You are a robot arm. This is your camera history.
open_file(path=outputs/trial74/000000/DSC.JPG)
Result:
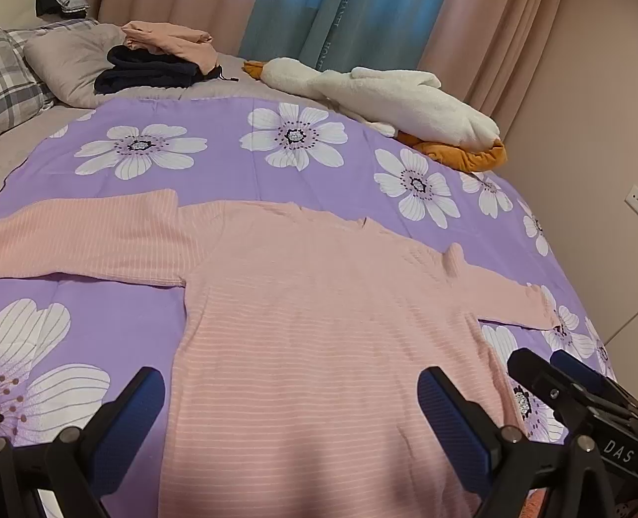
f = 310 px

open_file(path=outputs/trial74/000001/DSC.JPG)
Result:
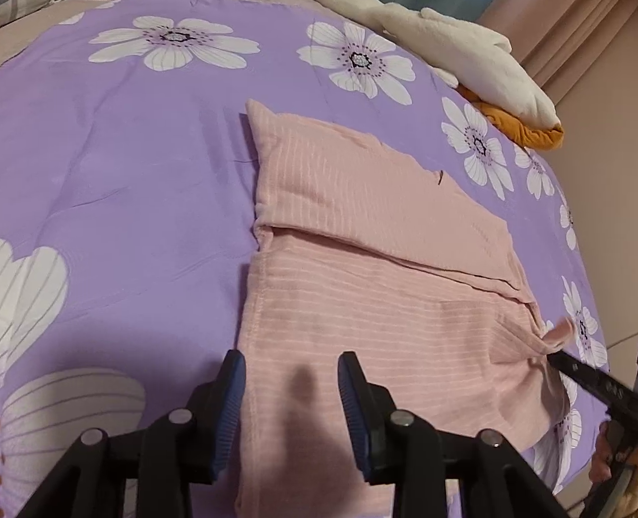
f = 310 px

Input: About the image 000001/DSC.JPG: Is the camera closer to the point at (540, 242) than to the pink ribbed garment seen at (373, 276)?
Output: No.
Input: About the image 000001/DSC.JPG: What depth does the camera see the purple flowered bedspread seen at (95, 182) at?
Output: Approximately 15.1 cm.
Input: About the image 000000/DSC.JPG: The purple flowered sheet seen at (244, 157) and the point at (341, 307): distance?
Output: Approximately 36.6 cm.
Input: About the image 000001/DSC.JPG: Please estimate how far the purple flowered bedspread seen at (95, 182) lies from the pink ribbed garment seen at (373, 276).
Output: Approximately 19.9 cm.
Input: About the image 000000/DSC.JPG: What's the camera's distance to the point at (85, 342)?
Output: Approximately 18.6 cm.
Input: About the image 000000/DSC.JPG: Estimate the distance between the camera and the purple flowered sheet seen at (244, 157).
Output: Approximately 53.7 cm.
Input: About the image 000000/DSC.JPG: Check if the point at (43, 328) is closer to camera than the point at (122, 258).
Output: Yes.
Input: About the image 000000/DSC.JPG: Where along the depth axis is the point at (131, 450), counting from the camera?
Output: Approximately 6.8 cm.
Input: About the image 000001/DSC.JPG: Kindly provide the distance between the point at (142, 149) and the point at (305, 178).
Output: Approximately 12.2 cm.
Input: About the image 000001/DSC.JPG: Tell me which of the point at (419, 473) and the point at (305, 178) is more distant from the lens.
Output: The point at (305, 178).
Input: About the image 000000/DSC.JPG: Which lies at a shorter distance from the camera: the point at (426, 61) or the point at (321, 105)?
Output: The point at (321, 105).
